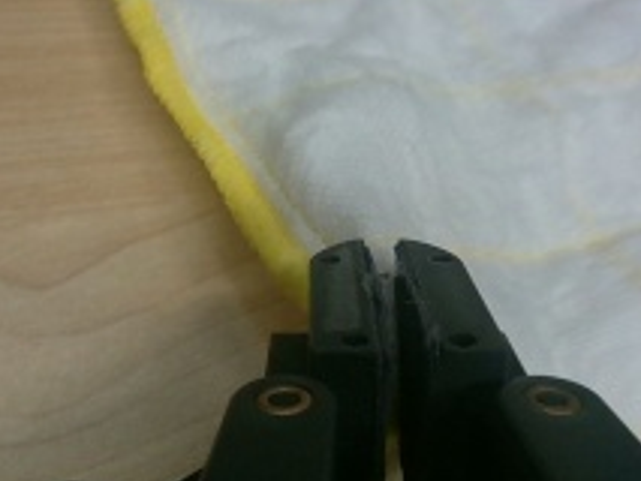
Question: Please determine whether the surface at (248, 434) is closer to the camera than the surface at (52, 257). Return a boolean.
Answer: True

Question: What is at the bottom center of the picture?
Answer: black gripper jaws

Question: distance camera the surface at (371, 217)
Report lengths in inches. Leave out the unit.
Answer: 4.8

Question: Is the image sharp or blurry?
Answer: somewhat blurry

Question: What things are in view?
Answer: white cloth with yellow edge, wooden surface, black gripper

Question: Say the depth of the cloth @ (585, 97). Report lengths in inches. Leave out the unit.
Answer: 7.1

